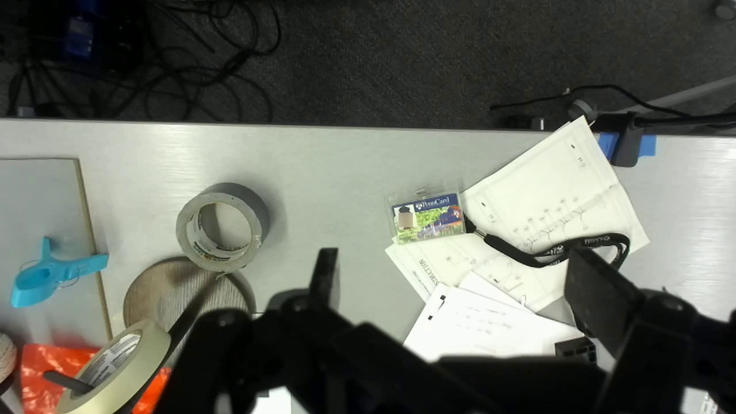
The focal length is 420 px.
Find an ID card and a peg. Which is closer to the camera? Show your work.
ID card: at (428, 219), depth ≈ 54.9 cm
Peg: at (66, 380), depth ≈ 38.0 cm
Compare the depths: 38.0 < 54.9
Closer: peg
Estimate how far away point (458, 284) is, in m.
0.593
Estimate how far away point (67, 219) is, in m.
0.549
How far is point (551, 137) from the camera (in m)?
0.544
